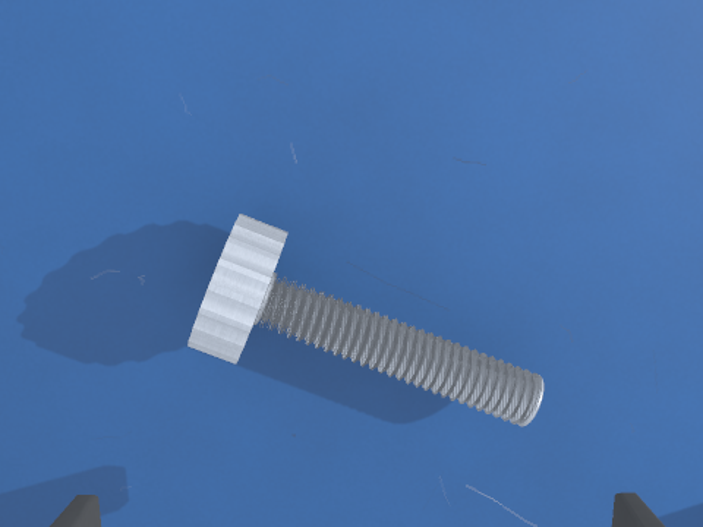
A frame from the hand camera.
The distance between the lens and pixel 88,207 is 15.1 centimetres.
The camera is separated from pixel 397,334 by 14.3 centimetres.
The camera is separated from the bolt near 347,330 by 14.1 centimetres.
